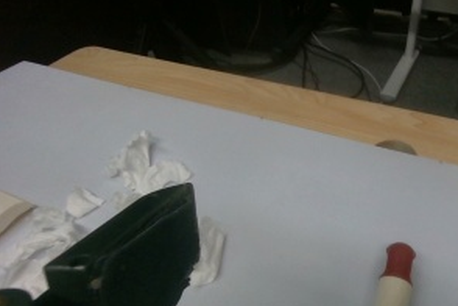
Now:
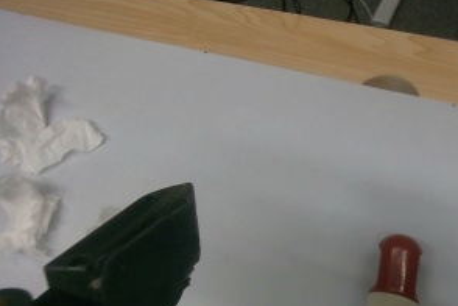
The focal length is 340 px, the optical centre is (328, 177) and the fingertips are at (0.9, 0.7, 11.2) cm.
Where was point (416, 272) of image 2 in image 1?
[411, 267]
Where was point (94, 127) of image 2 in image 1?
[184, 166]
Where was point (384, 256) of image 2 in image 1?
[389, 255]
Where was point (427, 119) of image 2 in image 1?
[422, 171]
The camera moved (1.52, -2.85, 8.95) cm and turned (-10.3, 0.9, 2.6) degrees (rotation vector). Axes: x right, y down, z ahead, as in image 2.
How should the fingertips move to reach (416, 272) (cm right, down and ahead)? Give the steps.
Same point in image 1: (411, 267)
Lens distortion: small
With the camera's turn undone = (411, 267) rotated by (10.3, -0.9, -2.6) degrees = (406, 200)
Disparity in y = 200 - 272 = -72 px
Pixels from centre = 200 - 177 = 23 px
Depth = (focal length × move down - pixels from centre × move ahead) / disparity = (340 × (-2.85) - 23 × 8.95) / (-72) = (-969 - 205.85) / (-72) = -1174.85 / (-72) = 16.3 cm
Right of the camera = (x - centre x) × depth / focal length = (416 - 328) × 16.3 / 340 = 4.2 cm
Down from the camera = (y - centre y) × depth / focal length = (272 - 177) × 16.3 / 340 = 4.6 cm
From the fingertips = (right, down, depth) - fingertips = (4.2, 4.6, 16.3) - (0.9, 0.7, 11.2) = (3.3, 3.9, 5.1) cm
Would the fingertips close on that exact spot? no
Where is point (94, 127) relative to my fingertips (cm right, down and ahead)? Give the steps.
Same point in image 1: (184, 166)
Lens distortion: small
With the camera's turn undone = (184, 166) rotated by (10.3, -0.9, -2.6) degrees = (173, 110)
Disparity in x = 173 - 94 = 79 px
Pixels from centre = 173 - 328 = -155 px
Depth = (focal length × move right - pixels from centre × move ahead) / disparity = (340 × 1.52 - (-155) × 8.95) / 79 = (516.8 - (-1387.25)) / 79 = 1904.05 / 79 = 24.1 cm
Right of the camera = (x - centre x) × depth / focal length = (94 - 328) × 24.1 / 340 = -16.6 cm
Down from the camera = (y - centre y) × depth / focal length = (127 - 177) × 24.1 / 340 = -3.5 cm
From the fingertips = (right, down, depth) - fingertips = (-16.6, -3.5, 24.1) - (0.9, 0.7, 11.2) = (-17.5, -4.2, 12.9) cm
Would the fingertips close on that exact spot? no
